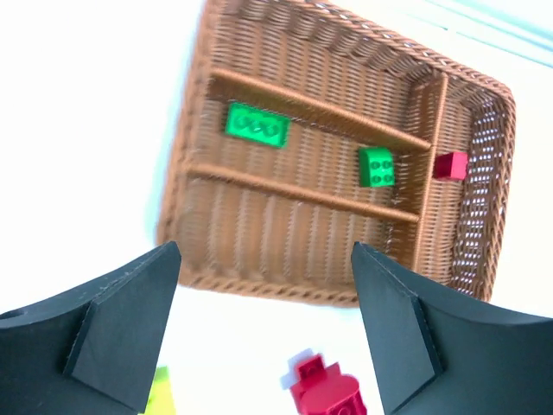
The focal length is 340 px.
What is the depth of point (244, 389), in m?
0.364
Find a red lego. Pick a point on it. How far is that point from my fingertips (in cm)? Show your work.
Where the fingertips would meet: at (264, 250), depth ≈ 14.9 cm
Red lego: at (323, 391), depth ≈ 33.7 cm
Forward = object depth - fingertip depth = 33.7 - 14.9 = 18.8 cm
Right of the fingertips ≈ 5.1 cm
Down from the fingertips ≈ 16.5 cm
Total distance = √(forward² + right² + down²) = √(18.8² + 5.1² + 16.5²) = 25.5 cm
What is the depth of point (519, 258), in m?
0.515
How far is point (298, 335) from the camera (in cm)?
38.6
